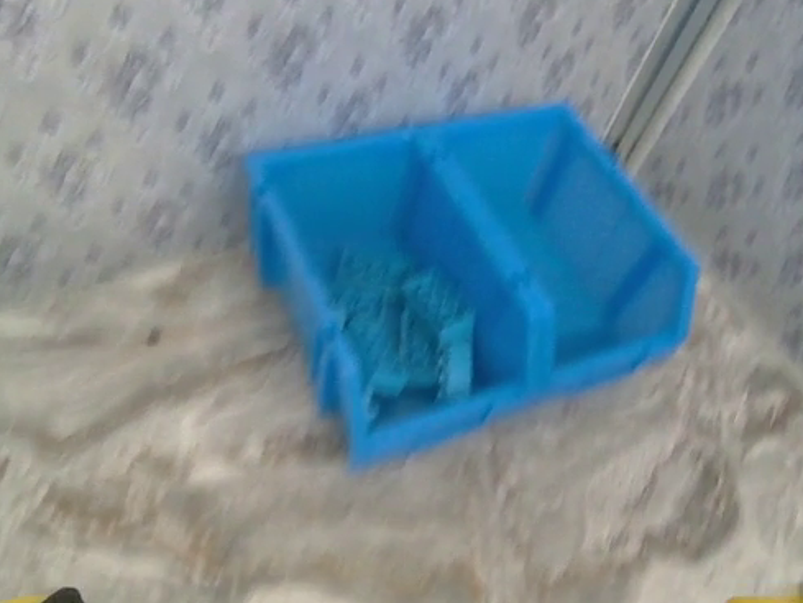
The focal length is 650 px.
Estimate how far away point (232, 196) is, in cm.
55.7
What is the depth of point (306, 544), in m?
0.459
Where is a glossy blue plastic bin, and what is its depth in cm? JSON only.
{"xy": [508, 207], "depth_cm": 65.3}
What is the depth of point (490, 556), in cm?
47.6
